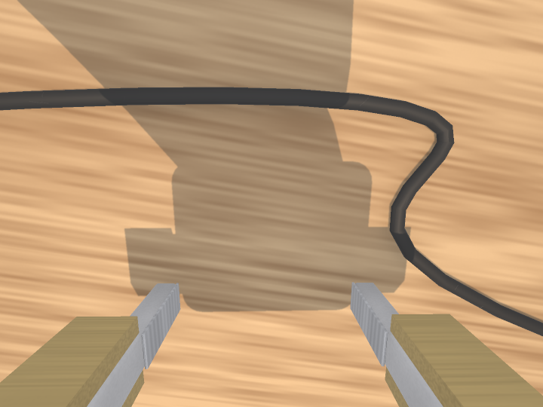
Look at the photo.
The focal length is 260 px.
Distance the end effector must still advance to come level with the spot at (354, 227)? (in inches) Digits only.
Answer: 0.4
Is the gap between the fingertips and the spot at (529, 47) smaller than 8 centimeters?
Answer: No
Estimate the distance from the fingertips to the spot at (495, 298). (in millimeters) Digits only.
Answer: 121
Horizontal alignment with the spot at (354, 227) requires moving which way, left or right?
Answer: right
